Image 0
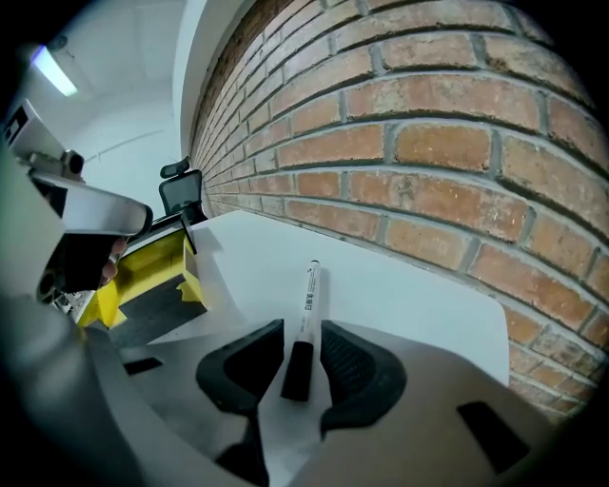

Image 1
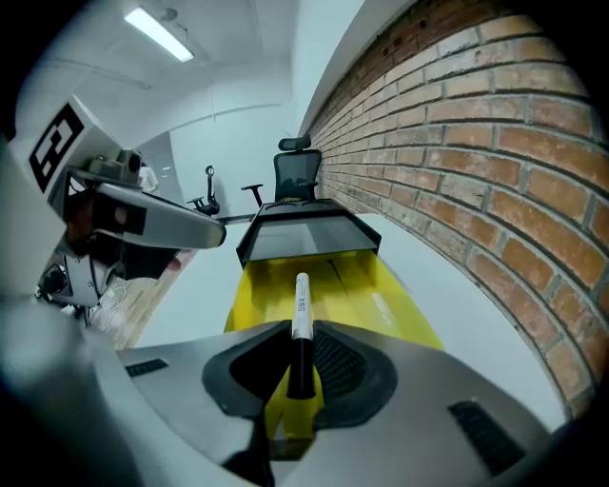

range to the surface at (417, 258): 11 inches
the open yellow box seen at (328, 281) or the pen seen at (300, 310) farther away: The open yellow box
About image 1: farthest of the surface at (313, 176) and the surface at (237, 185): The surface at (237, 185)
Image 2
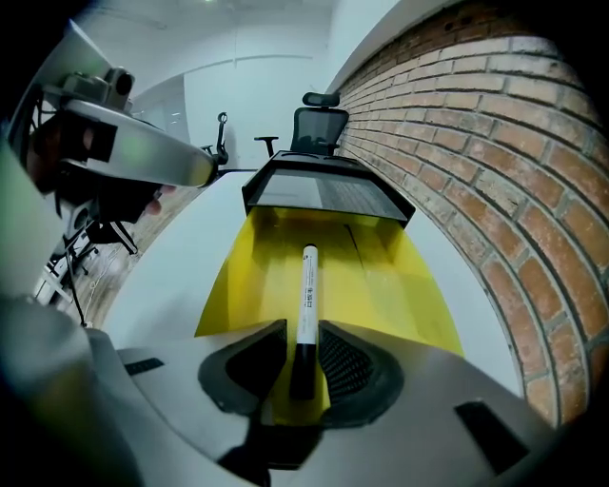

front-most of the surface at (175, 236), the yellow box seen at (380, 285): The yellow box seen at (380, 285)
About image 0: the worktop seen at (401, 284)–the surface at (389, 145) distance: 7 inches
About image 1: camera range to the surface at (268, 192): 101 inches
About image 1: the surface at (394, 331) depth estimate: 6 inches
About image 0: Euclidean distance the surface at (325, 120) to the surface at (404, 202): 7 inches
